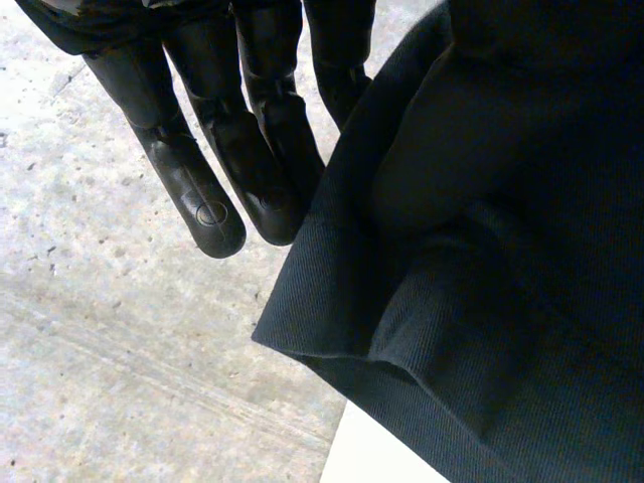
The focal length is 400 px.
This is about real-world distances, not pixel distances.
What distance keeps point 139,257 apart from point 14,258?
0.143 m

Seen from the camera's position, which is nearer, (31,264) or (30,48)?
(31,264)

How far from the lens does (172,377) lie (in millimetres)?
478

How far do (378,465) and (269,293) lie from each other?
273mm

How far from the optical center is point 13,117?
547 mm

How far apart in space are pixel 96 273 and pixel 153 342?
11.7 centimetres

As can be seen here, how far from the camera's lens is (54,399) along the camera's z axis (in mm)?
441

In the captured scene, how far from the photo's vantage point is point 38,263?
1.602 ft

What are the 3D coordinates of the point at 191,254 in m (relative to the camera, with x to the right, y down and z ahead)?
(-0.180, 0.013, 0.540)

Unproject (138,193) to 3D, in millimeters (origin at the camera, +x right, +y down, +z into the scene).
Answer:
(-259, -72, 552)

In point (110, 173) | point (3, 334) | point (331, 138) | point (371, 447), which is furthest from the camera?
point (331, 138)

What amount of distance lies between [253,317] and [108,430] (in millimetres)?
206

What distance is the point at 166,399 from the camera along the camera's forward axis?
1.536 feet

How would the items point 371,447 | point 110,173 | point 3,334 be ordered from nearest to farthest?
point 371,447, point 3,334, point 110,173

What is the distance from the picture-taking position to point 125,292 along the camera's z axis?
50.1cm

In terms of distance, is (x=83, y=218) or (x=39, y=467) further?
(x=83, y=218)

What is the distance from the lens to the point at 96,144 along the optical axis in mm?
563

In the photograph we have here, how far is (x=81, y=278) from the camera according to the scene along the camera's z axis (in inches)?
19.45

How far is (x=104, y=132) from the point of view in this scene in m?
0.573

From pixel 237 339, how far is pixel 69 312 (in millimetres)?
205

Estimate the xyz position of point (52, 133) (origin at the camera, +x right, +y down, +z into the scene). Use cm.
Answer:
(-38.2, -15.8, 55.3)

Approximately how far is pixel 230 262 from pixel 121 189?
0.603 feet
